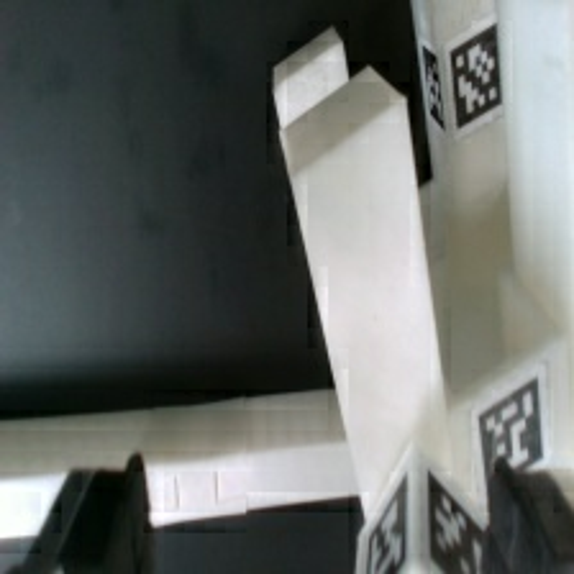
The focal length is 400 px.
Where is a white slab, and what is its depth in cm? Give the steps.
Pixel: (349, 157)
Edge pixels: (319, 299), (427, 277)
Apparent span = sqrt((427 - 319)^2 + (299 - 277)^2) = 110 px
True span ≈ 3.0 cm
Distance = focal length * true span / apparent span = 400 * 3.0 / 110 = 10.9 cm
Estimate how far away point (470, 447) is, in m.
0.128
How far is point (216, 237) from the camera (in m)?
0.206
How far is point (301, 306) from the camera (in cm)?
22.1
